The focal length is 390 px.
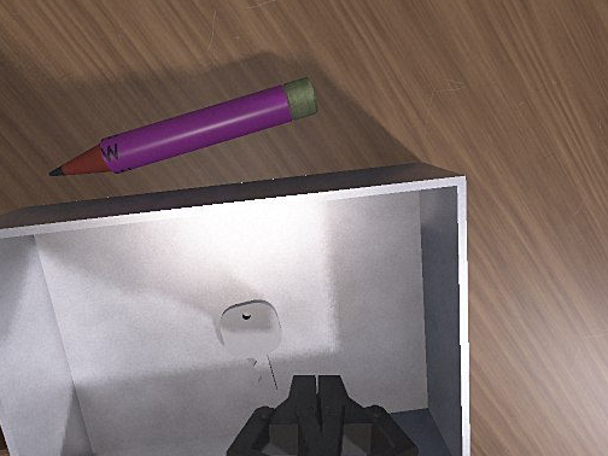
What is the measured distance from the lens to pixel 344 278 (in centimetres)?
19.1

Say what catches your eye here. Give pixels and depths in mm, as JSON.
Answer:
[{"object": "marker", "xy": [196, 129], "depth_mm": 156}, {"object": "tray", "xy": [155, 297], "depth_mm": 188}, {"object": "key", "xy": [253, 337], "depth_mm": 193}]

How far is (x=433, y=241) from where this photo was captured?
0.170m

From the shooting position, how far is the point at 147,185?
17.7 cm

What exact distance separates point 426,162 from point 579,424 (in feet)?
0.579

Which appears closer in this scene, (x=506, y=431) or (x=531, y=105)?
(x=531, y=105)

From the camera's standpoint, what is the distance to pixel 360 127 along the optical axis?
17.4 cm

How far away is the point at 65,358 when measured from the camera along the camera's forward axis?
19.3 centimetres

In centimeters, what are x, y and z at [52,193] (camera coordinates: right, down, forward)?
(-11.2, -1.6, 17.5)

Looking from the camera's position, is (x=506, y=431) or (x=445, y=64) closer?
(x=445, y=64)

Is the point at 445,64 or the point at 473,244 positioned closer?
the point at 445,64

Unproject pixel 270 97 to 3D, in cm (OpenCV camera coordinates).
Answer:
(-1.3, -5.3, 15.5)

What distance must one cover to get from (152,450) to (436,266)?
0.169 m

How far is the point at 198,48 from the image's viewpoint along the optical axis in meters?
0.162

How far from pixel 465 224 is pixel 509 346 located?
0.105m

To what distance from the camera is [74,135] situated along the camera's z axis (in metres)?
0.169

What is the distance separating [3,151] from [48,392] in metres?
0.108

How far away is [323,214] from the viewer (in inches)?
7.14
